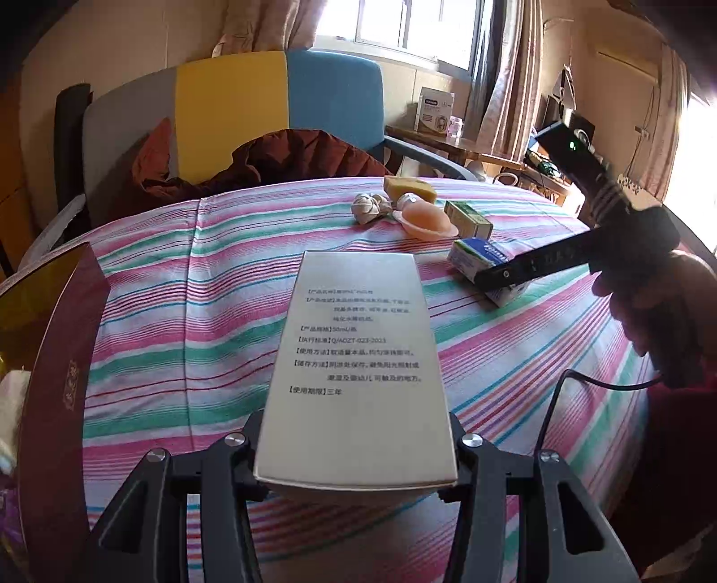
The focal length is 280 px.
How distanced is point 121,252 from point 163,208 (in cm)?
11.6

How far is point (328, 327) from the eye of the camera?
95mm

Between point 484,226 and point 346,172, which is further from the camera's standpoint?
point 346,172

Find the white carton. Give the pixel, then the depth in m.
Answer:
(353, 358), 0.086 m

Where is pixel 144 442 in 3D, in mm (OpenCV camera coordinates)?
(-114, 71, 107)

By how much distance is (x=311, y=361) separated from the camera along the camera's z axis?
0.278 ft

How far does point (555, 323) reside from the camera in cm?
21.1

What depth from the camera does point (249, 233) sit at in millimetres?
267

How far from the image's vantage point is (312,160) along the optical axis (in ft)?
1.740

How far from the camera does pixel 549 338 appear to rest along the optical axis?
195mm

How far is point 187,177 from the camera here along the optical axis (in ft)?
2.294

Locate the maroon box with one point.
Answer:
[58, 358]

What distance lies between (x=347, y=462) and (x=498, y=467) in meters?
0.042

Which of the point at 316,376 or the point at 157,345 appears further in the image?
the point at 157,345

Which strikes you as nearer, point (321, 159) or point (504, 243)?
point (504, 243)

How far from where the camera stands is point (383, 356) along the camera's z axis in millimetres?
86

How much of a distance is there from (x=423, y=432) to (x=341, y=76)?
1096 millimetres

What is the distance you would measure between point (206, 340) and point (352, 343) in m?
0.125

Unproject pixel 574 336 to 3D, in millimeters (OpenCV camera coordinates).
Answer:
(212, 22, 200)
